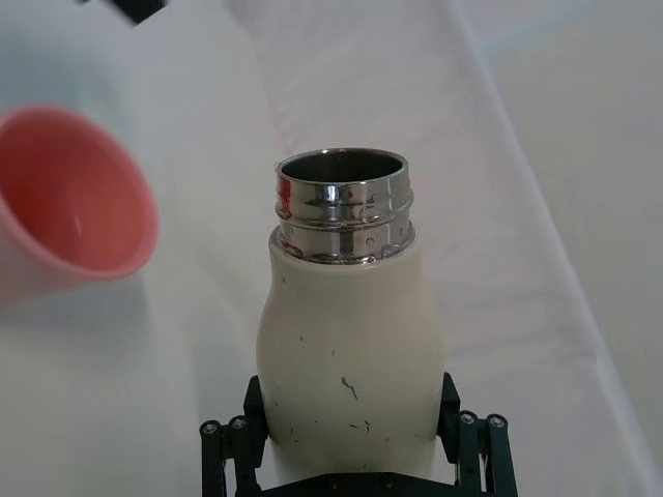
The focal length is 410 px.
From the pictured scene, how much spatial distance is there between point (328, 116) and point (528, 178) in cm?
28.0

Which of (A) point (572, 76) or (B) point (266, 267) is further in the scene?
(A) point (572, 76)

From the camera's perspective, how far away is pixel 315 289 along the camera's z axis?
0.117m

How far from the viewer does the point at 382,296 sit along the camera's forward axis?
4.63 inches

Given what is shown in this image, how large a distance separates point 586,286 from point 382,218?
52.9cm

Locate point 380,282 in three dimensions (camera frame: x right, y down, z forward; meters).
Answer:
(0.013, 0.008, 0.116)

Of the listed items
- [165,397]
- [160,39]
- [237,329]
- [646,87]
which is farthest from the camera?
[646,87]

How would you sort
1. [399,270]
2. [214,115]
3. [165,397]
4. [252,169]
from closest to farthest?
[399,270], [165,397], [214,115], [252,169]

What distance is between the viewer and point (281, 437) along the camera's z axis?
14.4cm

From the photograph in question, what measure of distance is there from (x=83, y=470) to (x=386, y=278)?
0.183 m

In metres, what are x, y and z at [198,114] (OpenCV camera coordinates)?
(-0.139, -0.144, 0.416)

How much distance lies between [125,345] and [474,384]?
38.1 centimetres

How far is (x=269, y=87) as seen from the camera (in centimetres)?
62.6

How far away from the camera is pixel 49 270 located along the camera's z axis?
13.2 cm

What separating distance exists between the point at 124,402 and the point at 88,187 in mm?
122

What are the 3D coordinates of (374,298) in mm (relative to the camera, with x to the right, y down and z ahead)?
(11, 13, 117)

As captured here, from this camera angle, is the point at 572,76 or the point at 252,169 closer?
the point at 252,169

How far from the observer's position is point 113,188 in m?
0.176

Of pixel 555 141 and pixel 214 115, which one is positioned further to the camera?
pixel 555 141

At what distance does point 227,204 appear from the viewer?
0.405 meters

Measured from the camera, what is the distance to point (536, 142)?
57.4 cm

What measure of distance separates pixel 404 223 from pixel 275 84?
0.574m

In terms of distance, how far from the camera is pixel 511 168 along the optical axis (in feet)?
1.591
